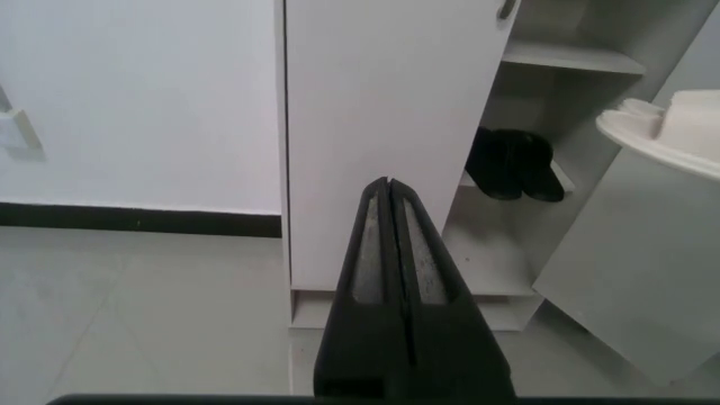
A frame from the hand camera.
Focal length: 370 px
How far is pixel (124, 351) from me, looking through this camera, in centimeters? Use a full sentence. Looking through the camera, pixel (124, 351) is about 72.8 cm away.
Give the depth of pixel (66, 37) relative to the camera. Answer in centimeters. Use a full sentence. Pixel (66, 37) lies at roughly 66.4 cm from the camera.
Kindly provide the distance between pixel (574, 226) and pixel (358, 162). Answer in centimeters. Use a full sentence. Between pixel (574, 226) and pixel (358, 162), the distance is 41.6 cm.
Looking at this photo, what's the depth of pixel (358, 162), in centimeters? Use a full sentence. From where the picture was taken, pixel (358, 162) is about 50.6 cm away.
